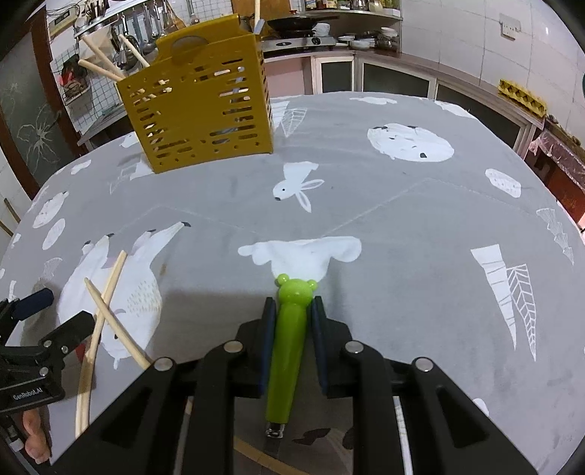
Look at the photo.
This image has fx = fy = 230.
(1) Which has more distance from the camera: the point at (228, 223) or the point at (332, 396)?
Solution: point at (228, 223)
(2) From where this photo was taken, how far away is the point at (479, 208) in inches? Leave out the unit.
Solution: 6.3
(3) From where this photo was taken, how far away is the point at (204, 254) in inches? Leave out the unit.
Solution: 6.1
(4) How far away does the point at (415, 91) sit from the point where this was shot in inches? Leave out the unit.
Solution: 35.5
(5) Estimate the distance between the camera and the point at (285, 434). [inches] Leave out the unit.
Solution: 3.2
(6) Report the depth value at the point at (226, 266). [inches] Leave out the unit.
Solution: 5.8
